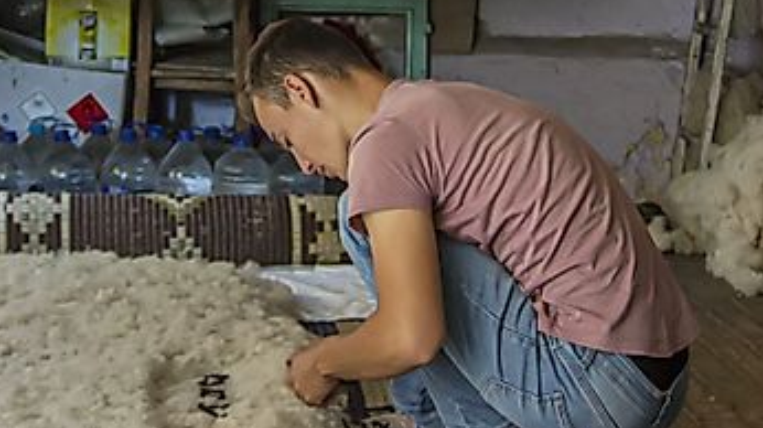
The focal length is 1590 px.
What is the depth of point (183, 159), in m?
4.10
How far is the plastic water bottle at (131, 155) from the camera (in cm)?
409.4
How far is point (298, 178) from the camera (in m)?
4.10
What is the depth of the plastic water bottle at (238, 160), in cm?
410.5
